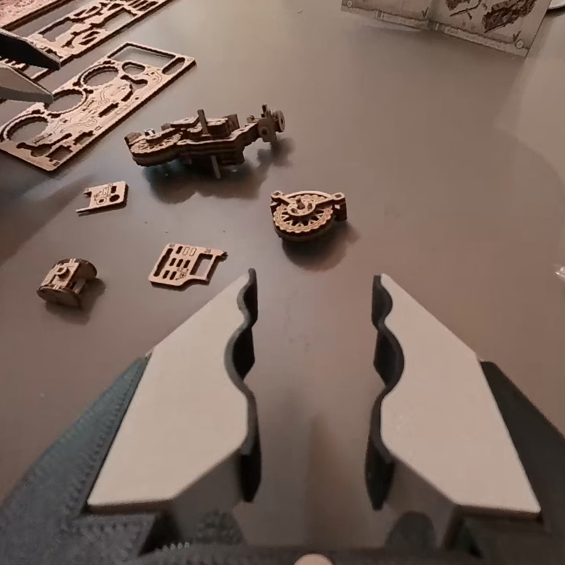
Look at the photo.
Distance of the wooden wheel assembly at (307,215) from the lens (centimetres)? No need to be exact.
Roughly 21 cm.
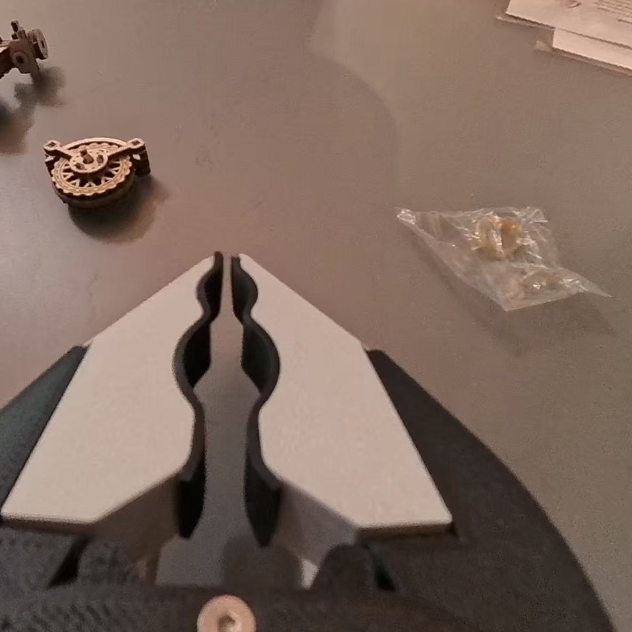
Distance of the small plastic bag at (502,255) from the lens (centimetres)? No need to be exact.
Roughly 22 cm.
